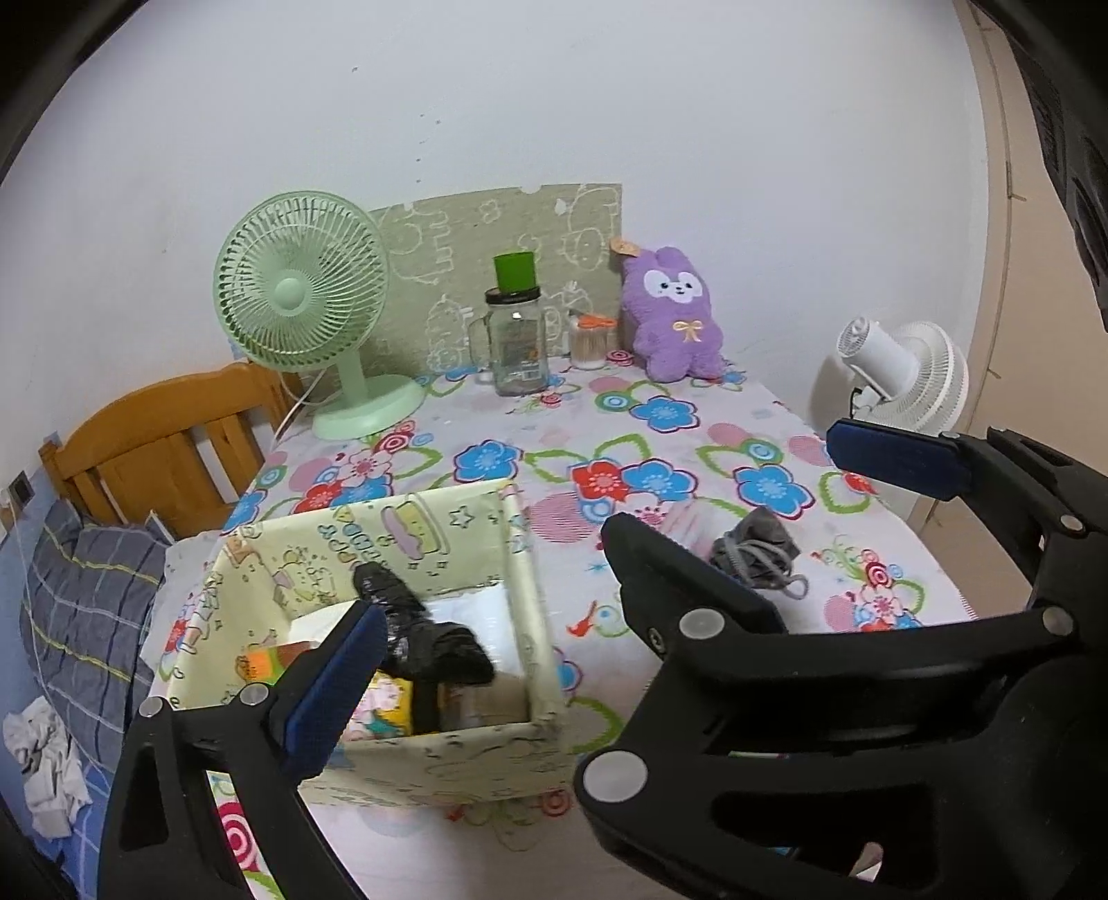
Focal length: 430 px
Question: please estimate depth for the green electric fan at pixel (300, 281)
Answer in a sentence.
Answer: The green electric fan at pixel (300, 281) lies at roughly 34.2 centimetres from the camera.

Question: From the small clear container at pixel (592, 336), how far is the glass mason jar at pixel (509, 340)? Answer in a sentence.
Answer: The 3D distance between the small clear container at pixel (592, 336) and the glass mason jar at pixel (509, 340) comes to 13.5 centimetres.

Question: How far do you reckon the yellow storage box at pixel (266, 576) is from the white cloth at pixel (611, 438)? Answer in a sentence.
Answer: The segment joining the yellow storage box at pixel (266, 576) and the white cloth at pixel (611, 438) has a length of 35.7 centimetres.

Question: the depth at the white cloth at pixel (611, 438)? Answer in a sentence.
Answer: The distance from the camera to the white cloth at pixel (611, 438) is 45.8 centimetres.

